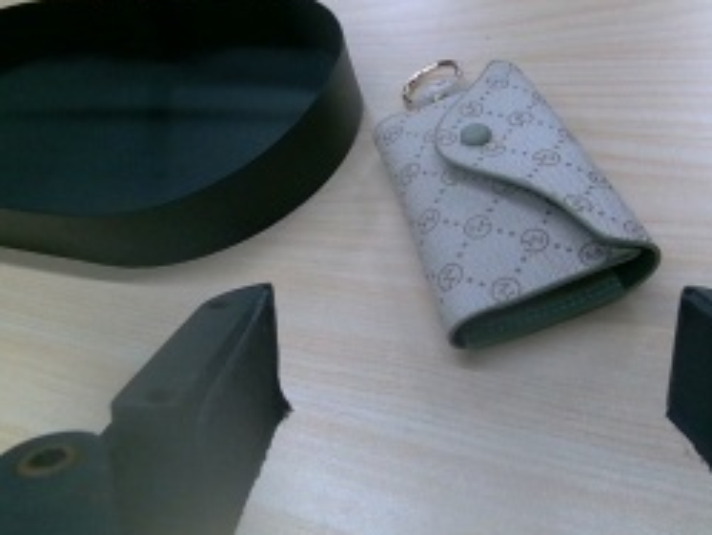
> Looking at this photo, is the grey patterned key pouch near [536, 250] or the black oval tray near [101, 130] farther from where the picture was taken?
black oval tray
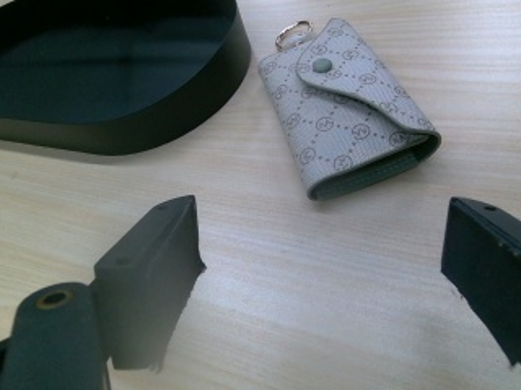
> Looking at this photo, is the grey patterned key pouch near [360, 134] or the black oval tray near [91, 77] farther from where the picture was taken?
black oval tray
